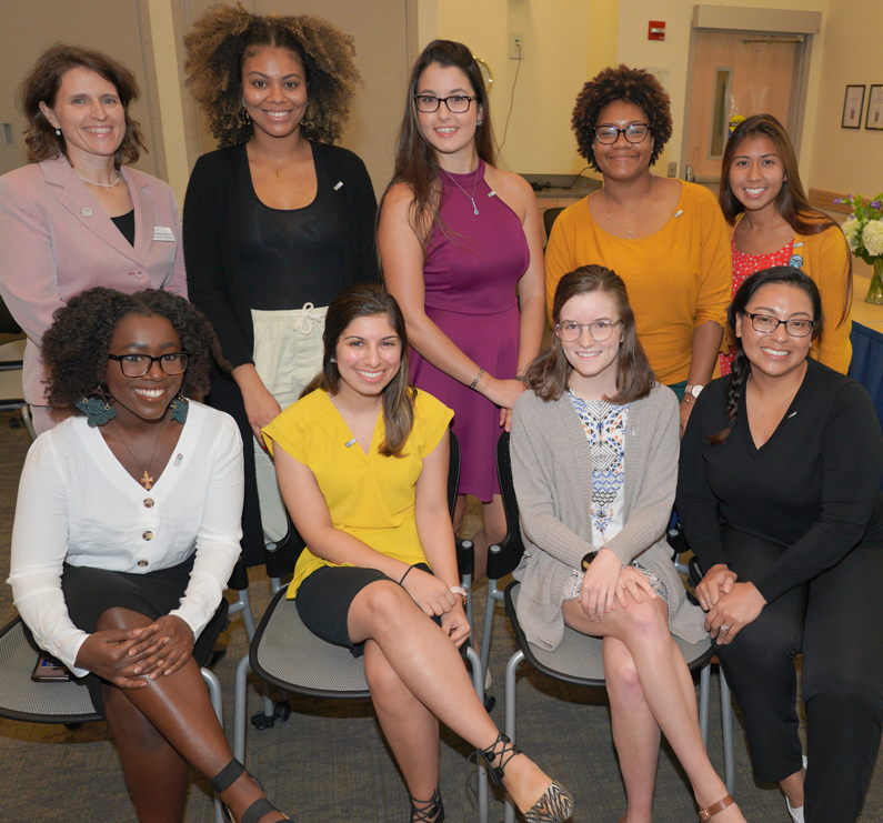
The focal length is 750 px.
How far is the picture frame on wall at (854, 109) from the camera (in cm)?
609.8
